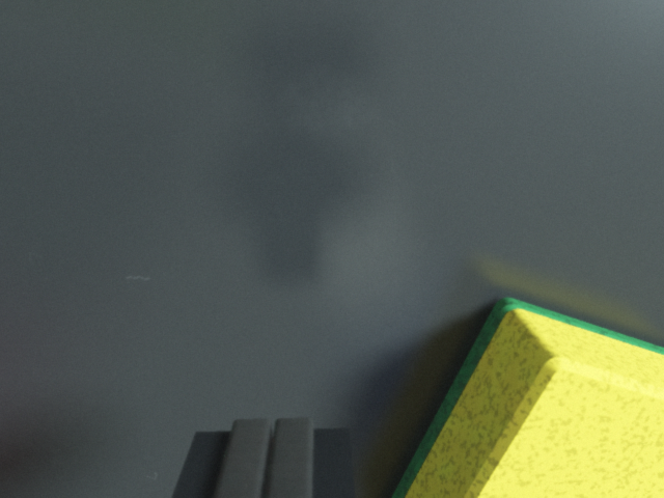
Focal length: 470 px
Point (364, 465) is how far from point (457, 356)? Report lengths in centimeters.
5.0 cm

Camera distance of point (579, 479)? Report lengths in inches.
4.7 in

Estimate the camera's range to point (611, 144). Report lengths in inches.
4.9 in

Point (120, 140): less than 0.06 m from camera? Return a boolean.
false

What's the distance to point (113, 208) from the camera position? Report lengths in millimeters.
123 mm

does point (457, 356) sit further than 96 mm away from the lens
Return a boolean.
true

